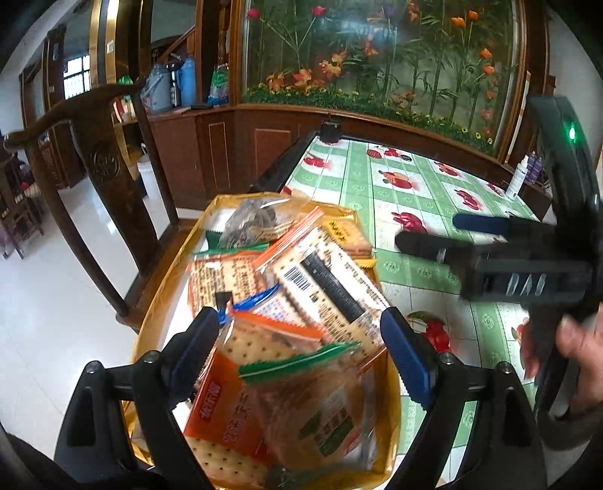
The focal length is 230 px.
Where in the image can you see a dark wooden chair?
[102,162]

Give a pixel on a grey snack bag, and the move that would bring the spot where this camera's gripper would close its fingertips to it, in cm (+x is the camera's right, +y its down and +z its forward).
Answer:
(253, 222), offset (-4.5, -6.1, 9.4)

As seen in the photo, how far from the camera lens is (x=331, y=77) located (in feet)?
3.404

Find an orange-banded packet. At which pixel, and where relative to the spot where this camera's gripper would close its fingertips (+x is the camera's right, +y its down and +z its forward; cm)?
[328, 279], offset (2.2, -1.3, 3.7)

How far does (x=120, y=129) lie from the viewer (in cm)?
122.7

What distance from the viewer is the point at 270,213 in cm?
23.6

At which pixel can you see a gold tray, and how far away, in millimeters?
[175, 267], 191 millimeters

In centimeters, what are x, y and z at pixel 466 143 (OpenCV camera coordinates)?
(106.1, -67.3, 107.4)

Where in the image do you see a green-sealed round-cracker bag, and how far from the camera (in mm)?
(320,407), 109 mm

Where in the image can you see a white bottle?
(518, 181)

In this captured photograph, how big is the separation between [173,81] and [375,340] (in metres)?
1.767

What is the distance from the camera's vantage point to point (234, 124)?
1.264 m

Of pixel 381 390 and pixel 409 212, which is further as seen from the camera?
pixel 409 212

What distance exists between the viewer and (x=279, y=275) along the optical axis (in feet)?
0.576

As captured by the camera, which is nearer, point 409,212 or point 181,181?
point 409,212

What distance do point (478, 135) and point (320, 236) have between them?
63.10 inches

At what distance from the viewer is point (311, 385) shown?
0.112 metres

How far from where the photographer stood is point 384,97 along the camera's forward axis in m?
1.083

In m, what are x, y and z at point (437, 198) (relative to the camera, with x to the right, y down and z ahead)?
(0.306, -0.113, 0.439)

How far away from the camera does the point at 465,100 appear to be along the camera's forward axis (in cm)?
93.9

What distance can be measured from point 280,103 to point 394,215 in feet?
3.813

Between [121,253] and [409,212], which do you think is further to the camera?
[121,253]

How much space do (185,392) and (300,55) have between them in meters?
1.471
